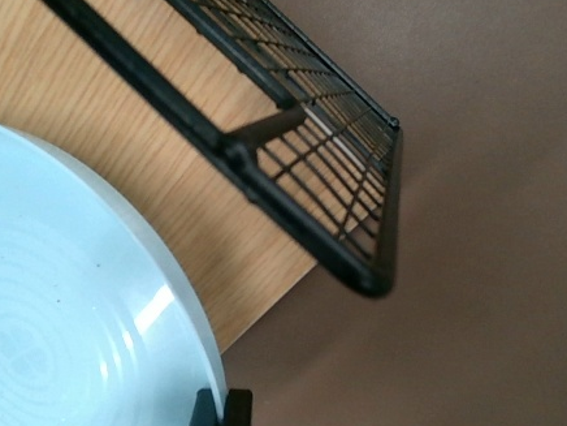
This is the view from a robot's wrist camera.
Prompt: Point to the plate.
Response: (11, 314)

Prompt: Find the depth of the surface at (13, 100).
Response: about 0.175 m

